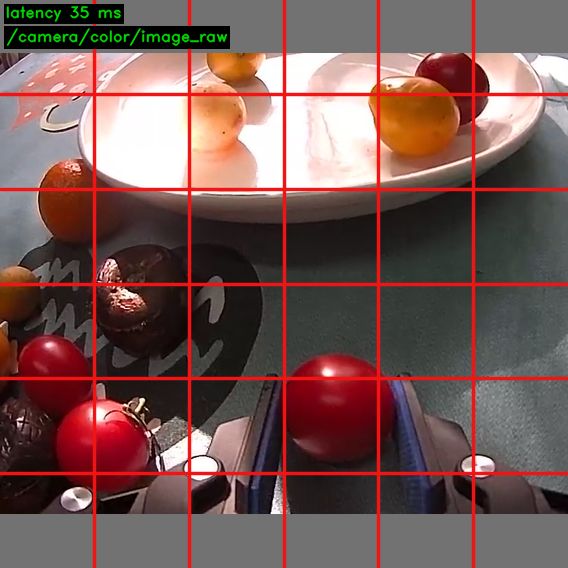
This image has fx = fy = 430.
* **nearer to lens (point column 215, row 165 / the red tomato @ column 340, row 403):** The red tomato @ column 340, row 403.
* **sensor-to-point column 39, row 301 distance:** 0.185m.
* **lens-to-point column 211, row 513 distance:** 0.073m.
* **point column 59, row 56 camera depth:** 0.406m.
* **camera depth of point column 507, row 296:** 0.138m.
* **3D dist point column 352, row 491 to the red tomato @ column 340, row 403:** 0.031m.
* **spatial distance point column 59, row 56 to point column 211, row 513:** 0.524m.
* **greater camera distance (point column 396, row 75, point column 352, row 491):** Point column 396, row 75.
